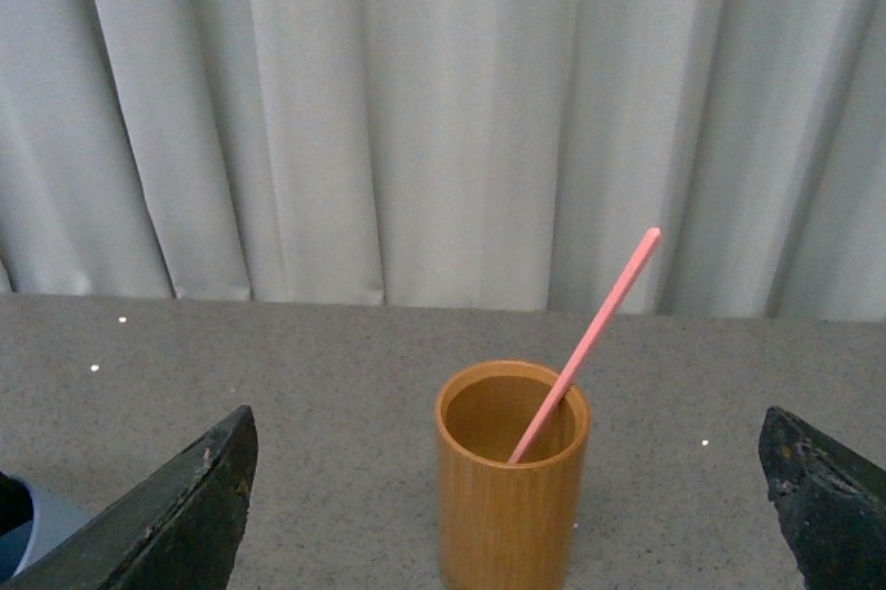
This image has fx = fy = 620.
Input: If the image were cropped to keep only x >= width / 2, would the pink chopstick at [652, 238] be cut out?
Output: no
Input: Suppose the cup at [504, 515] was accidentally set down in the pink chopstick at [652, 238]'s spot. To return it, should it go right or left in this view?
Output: left
